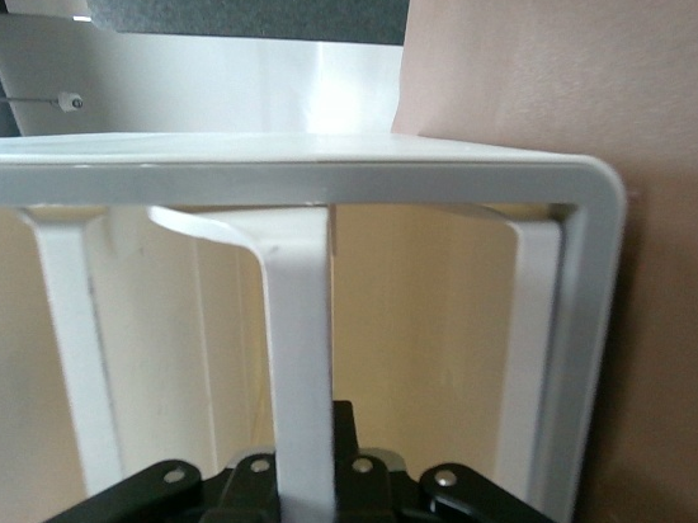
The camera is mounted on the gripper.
- lens-to-white drawer handle at x=295, y=370 distance (centimetres): 10.5
- nearer of pixel x=522, y=486 and pixel x=645, y=62: pixel x=645, y=62
- shallower of pixel x=70, y=366 and pixel x=684, y=371: pixel x=684, y=371
- true distance pixel x=628, y=92 to the white drawer handle at x=295, y=370 (centimetres): 12.8
- nearer the camera, pixel x=628, y=92 or pixel x=9, y=514: pixel x=628, y=92
